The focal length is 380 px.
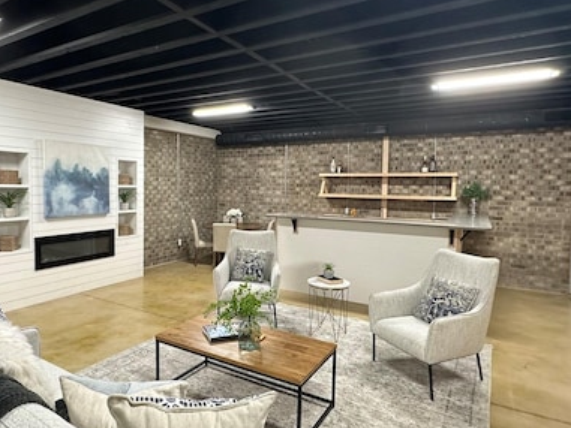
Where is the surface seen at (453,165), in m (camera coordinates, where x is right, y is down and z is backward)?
(2.66, -0.80, -6.61)

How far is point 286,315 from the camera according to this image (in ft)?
14.8

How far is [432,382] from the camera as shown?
3.03 metres

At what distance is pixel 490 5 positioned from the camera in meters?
2.64

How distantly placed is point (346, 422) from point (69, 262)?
403cm

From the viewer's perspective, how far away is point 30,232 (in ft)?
14.0

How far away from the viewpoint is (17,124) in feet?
13.4

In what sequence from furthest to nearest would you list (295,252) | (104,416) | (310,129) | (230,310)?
(310,129)
(295,252)
(230,310)
(104,416)

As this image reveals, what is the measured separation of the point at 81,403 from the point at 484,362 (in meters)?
3.40

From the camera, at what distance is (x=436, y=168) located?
670 centimetres

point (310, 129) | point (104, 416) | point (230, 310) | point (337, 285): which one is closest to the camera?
point (104, 416)

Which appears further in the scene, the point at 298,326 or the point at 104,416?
the point at 298,326

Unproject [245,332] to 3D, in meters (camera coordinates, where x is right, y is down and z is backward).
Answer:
(-0.29, 0.78, -2.51)

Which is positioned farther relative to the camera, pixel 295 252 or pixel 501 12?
pixel 295 252

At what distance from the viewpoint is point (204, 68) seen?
3.82 meters

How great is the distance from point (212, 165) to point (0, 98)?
4.58 m

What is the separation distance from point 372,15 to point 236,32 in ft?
3.27

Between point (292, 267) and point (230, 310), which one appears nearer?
point (230, 310)

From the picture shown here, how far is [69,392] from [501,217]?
21.6ft

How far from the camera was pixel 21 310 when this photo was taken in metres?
4.16

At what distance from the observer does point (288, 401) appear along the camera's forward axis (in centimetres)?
272

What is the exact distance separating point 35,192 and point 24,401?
4108mm

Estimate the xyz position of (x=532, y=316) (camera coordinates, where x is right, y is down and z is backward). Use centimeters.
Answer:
(286, 121, -496)
